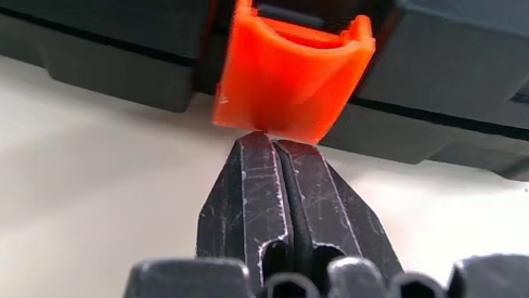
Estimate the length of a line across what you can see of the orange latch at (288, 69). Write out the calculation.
True size ≈ 2.6 cm
Edge pixels: (226, 54), (355, 86)
Size in the image = √((355 − 226)² + (86 − 54)²) = 133 px
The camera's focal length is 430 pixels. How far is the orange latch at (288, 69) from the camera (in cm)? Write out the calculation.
Depth = focal length × true size / size in the image = 430 × 2.6 / 133 = 8.4 cm
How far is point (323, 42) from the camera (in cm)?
8.3
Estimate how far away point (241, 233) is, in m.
0.065
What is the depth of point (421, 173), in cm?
13.6
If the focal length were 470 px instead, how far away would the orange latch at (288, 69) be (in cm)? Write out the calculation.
Depth = focal length × true size / size in the image = 470 × 2.6 / 133 = 9.2 cm
